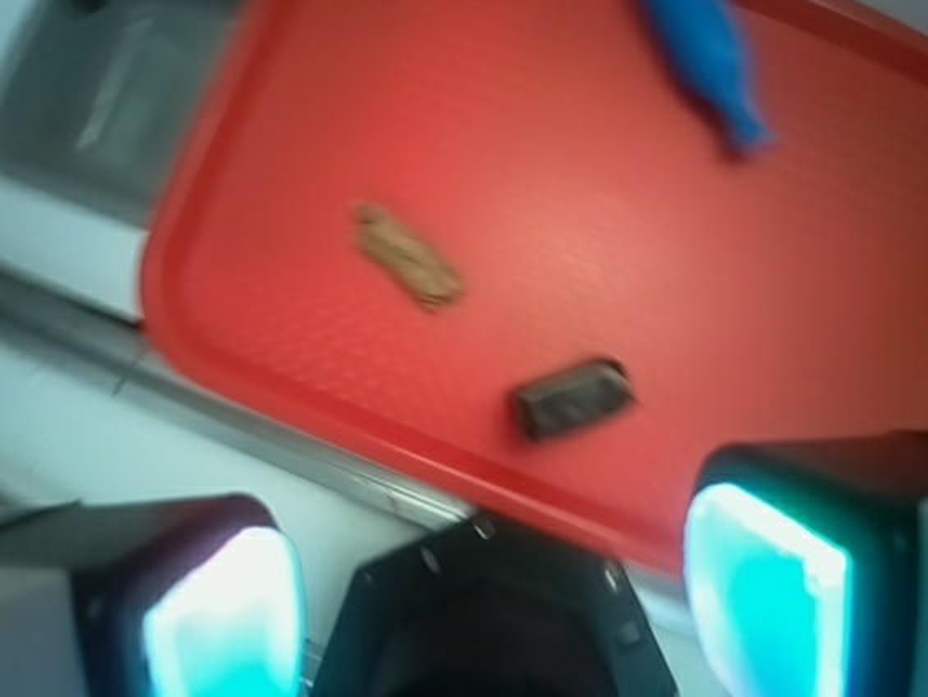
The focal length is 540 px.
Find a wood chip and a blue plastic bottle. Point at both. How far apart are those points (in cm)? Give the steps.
Wood chip: at (408, 255), depth ≈ 25.6 cm
Blue plastic bottle: at (698, 41), depth ≈ 25.1 cm
Gap in the image plane ≈ 17.2 cm
Depth gap = 25.6 - 25.1 = 0.5 cm
Straight-line distance = sqrt(gap in the image plane^2 + depth gap^2) = sqrt(17.2^2 + 0.5^2) = 17.2 cm
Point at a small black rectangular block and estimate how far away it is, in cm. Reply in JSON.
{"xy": [572, 398], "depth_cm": 22.4}
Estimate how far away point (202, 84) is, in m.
0.266
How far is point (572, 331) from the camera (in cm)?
25.4
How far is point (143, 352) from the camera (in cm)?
25.3
